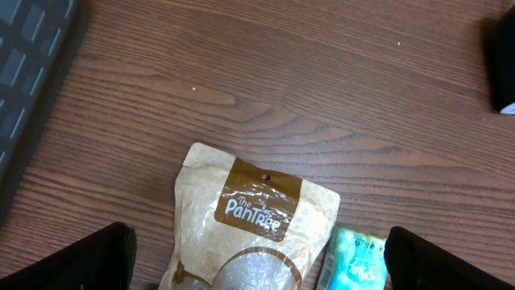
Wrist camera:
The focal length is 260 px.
1. Which direction, right or left from the camera's perspective, does the brown Pantree pouch seen at <256, 214> travel if someone pushes it directly away from the small teal packet seen at <355, 271>?
A: left
B: right
A: left
2. In a left-right flipped copy of this image, is the small teal packet seen at <355, 271> to the left or right of the gripper?
A: right
B: left
B: left
